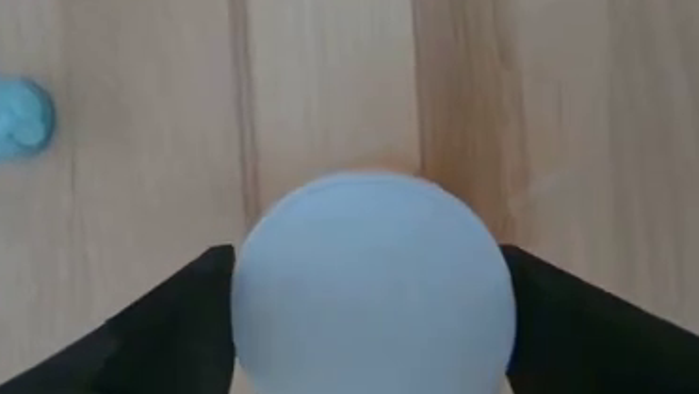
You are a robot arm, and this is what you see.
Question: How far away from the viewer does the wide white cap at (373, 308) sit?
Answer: 10 centimeters.

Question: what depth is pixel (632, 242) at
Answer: 16 centimeters.

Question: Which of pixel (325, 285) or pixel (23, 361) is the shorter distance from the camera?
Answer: Pixel (325, 285).

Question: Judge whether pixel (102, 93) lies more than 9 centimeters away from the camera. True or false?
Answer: True.

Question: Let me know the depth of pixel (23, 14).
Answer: 16 centimeters.

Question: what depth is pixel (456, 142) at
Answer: 16 centimeters.

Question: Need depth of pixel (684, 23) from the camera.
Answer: 15 centimeters.

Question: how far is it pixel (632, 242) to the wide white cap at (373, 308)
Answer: 9 centimeters.

